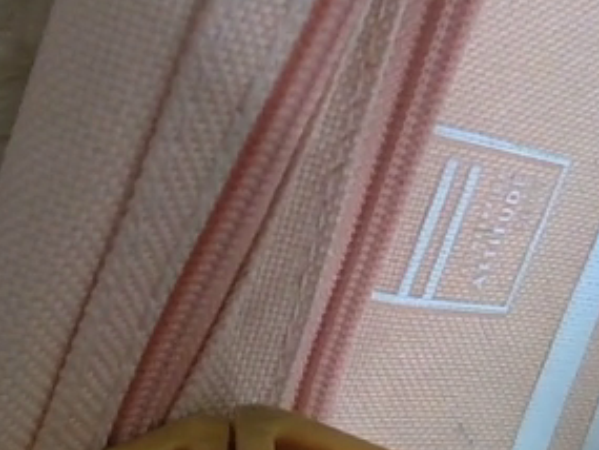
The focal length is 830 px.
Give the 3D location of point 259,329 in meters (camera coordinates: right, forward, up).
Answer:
(-0.004, 0.088, -0.011)

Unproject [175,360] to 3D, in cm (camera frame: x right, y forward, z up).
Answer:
(-1.2, 8.0, -1.3)

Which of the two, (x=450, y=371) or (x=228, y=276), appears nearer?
(x=228, y=276)

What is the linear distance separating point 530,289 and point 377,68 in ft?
0.164

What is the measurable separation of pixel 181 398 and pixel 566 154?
63mm

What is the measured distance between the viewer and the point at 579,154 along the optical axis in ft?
0.382

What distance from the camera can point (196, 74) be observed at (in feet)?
0.232

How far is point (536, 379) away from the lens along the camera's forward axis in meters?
0.130

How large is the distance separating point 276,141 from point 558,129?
0.163ft

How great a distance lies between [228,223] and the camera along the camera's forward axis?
0.258 feet

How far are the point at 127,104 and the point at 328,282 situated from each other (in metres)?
0.035

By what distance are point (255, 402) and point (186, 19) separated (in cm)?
4.3

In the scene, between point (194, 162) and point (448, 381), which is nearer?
point (194, 162)

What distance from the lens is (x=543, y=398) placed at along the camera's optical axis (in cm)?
13.3

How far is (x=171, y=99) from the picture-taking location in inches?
2.77

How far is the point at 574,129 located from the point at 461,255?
0.023 meters

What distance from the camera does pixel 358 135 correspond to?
0.291ft

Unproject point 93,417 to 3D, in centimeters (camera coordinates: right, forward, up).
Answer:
(-1.9, 7.5, -1.7)

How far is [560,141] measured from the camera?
4.45 inches

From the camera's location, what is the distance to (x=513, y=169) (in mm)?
110
